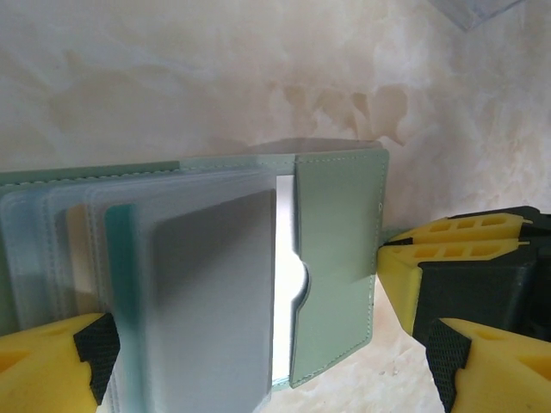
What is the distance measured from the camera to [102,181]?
0.095m

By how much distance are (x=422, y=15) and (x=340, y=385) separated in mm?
197

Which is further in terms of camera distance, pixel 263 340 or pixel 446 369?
pixel 263 340

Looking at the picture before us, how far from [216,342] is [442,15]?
185mm

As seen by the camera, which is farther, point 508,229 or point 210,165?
point 508,229

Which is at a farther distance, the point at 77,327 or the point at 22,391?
the point at 77,327

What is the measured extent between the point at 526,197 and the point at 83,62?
1.104ft

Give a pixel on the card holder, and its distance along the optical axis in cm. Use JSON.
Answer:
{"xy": [336, 249], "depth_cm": 15.3}

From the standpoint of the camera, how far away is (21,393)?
60mm

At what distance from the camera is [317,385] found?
0.177 m

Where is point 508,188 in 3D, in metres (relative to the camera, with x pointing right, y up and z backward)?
(0.186, 0.016, -0.261)

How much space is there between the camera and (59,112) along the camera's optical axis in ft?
0.285

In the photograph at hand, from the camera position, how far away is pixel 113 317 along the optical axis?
97 millimetres

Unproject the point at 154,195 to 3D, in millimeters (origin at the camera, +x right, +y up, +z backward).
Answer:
(-32, 4, -95)

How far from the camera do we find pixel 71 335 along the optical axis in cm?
7.5

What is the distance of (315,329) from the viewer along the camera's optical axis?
0.516 feet

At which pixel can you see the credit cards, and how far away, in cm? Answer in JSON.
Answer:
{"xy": [211, 301], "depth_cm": 11.4}

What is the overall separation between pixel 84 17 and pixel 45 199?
0.047 metres

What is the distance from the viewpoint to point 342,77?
139 mm
